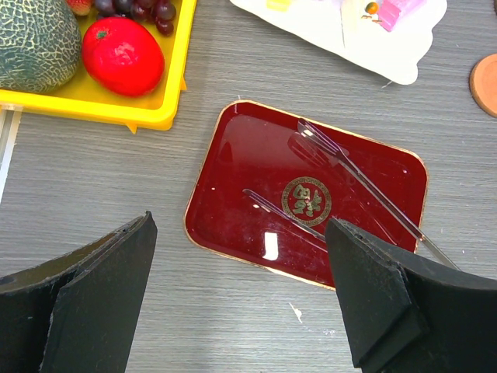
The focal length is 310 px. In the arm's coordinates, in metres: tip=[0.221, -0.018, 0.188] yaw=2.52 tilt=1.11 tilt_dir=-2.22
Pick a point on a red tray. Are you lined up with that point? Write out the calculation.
Red tray: at (254, 153)
Spot straight below the gripper: (236, 244)
Error right in the picture ≈ 0.019 m
Error up in the picture ≈ 0.100 m
Picture right, in the arm's axes = (cos(yaw), sin(yaw)) = (cos(2.52), sin(2.52)) = (-0.813, 0.582)
Picture up, in the arm's axes = (-sin(yaw), cos(yaw)) = (-0.582, -0.813)
Move = error right * picture right + error up * picture up = 0.019 * (-0.813, 0.582) + 0.100 * (-0.582, -0.813) = (-0.074, -0.070) m
Target = tip + move = (0.221, -0.018) + (-0.074, -0.070) = (0.147, -0.088) m
Length of the move = sqrt((-0.074)^2 + (-0.070)^2) = 0.102 m
Lined up (within 0.02 m)? 0.102 >= 0.02, so no
